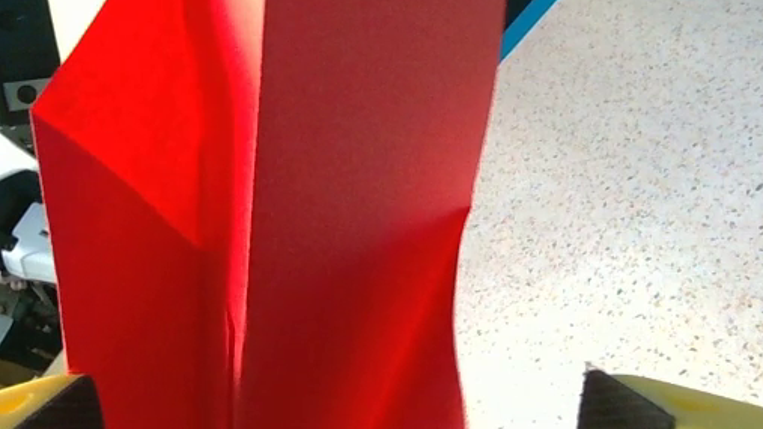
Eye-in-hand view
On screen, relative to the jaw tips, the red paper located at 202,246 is higher.
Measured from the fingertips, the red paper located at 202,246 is 3 centimeters away.
